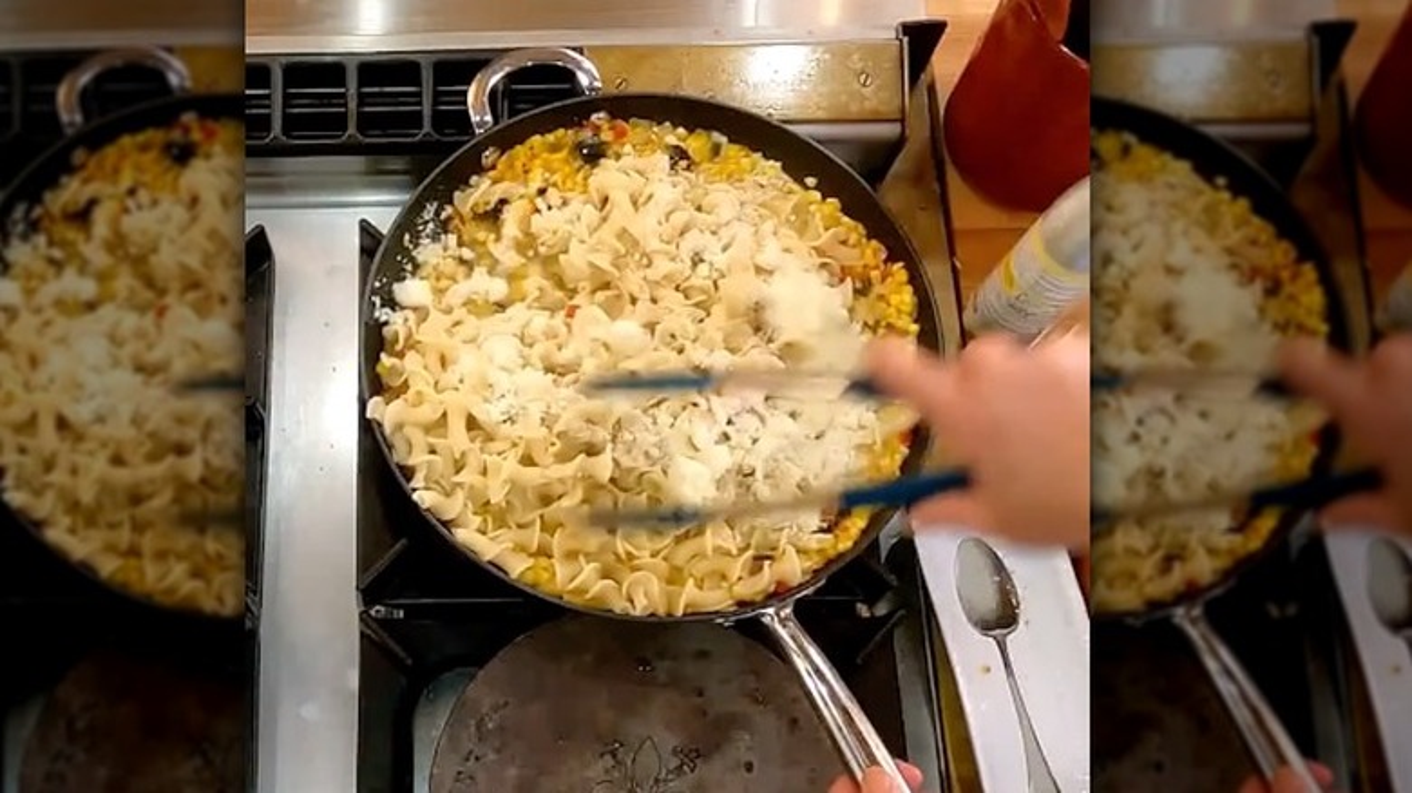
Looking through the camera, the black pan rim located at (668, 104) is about 134.2 centimetres away.
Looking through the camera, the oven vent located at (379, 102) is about 137.4 centimetres away.
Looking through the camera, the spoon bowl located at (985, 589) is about 133.8 centimetres away.
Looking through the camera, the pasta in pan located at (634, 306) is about 127.0 centimetres away.
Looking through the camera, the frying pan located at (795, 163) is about 136.0 centimetres away.
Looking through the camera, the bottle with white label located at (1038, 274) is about 125.6 centimetres away.
